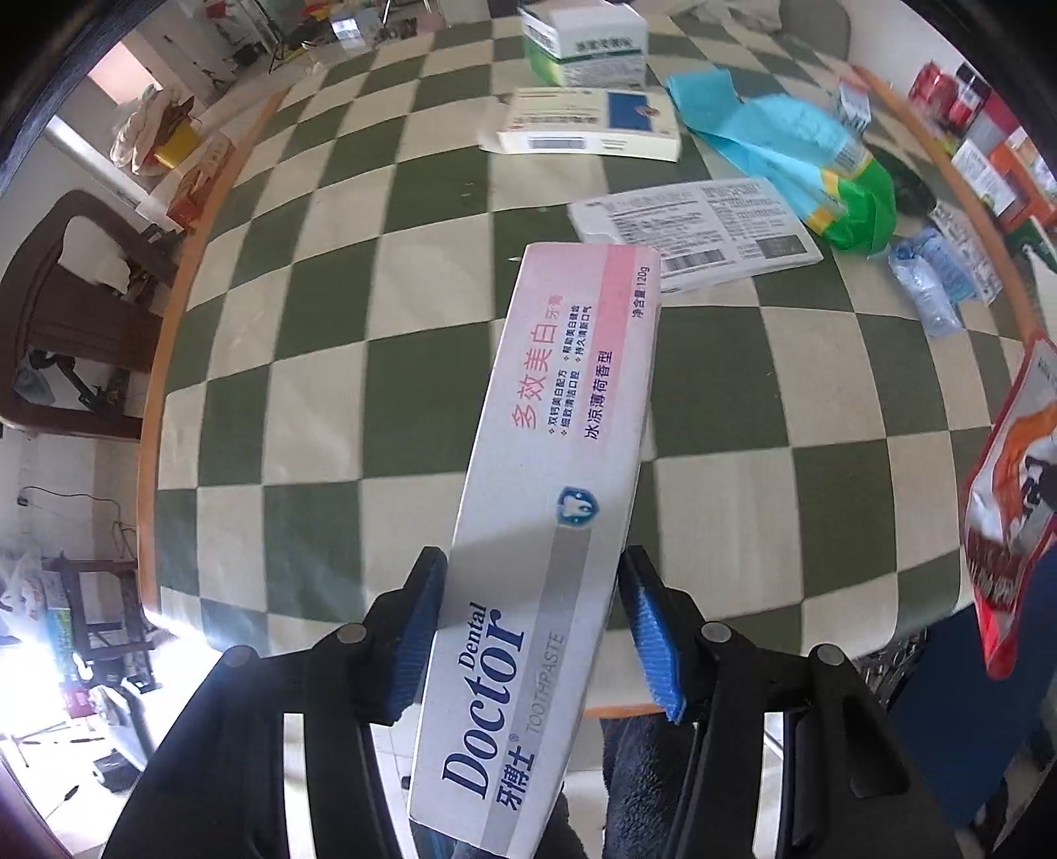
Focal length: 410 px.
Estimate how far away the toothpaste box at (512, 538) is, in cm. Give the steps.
Real size ≈ 4.6 cm
Edge pixels: (455, 526), (618, 562)
Size in pixels = √((618 - 455)² + (562 - 526)²) = 167 px
Depth = focal length × real size / size in pixels = 410 × 4.6 / 167 = 11.3 cm
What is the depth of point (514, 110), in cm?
24.1
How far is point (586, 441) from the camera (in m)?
0.11
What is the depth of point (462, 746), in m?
0.09
